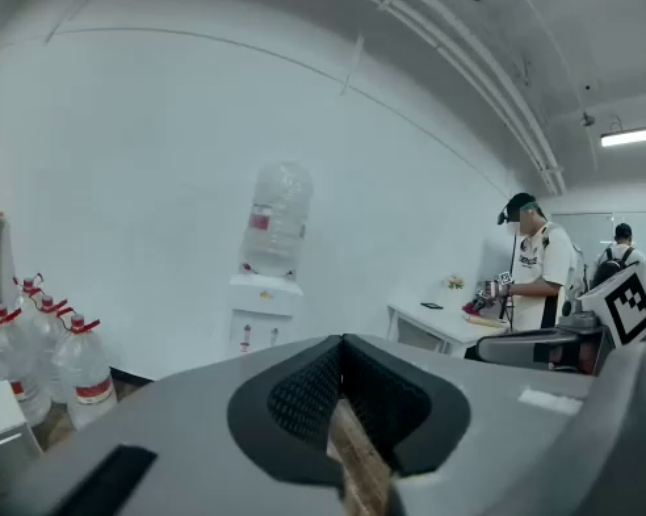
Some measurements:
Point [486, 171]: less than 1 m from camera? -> no
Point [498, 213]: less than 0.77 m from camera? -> no
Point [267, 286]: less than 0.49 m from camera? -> no
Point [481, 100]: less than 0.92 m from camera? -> no
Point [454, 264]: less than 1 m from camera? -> no
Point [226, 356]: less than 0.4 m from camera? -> no
